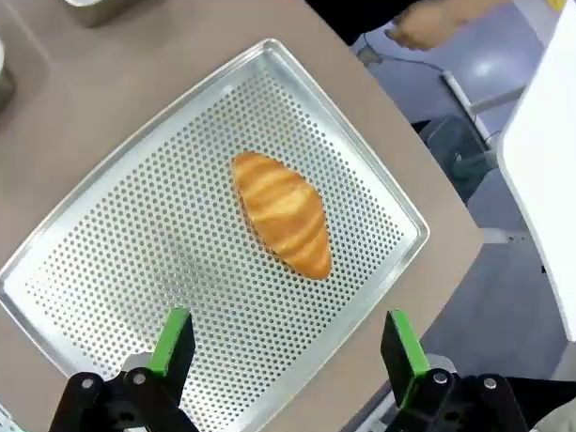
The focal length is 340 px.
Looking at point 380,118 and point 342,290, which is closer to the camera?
point 342,290

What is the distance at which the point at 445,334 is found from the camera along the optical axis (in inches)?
60.58

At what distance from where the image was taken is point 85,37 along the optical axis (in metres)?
0.290

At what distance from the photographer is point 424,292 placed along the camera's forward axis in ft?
1.342

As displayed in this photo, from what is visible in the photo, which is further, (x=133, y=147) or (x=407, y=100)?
(x=407, y=100)

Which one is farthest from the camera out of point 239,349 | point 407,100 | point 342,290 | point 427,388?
point 407,100

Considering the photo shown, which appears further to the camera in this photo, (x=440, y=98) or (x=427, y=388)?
(x=440, y=98)

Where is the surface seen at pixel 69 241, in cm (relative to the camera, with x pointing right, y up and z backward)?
(-21.0, -2.4, -27.9)

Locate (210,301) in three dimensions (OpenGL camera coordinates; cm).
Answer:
(-7.6, -8.4, -32.0)

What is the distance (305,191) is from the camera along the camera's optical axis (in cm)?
30.9

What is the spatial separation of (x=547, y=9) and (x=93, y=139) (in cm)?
373.4

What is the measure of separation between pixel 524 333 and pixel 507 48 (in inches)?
79.86

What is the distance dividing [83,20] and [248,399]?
44.8 centimetres

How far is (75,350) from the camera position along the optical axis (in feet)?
0.894

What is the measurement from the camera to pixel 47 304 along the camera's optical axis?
0.875 ft

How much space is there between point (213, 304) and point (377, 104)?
0.302 metres

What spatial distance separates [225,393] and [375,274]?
0.701ft

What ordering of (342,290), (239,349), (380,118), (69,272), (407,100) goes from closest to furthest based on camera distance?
(69,272) → (239,349) → (342,290) → (380,118) → (407,100)

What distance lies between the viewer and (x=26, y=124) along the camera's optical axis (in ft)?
0.877

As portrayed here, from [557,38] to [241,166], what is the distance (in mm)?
989

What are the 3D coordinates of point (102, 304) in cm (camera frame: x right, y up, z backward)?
(-17.8, -8.5, -28.6)

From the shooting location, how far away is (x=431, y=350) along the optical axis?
150.6 centimetres

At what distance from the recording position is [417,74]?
5.160 ft
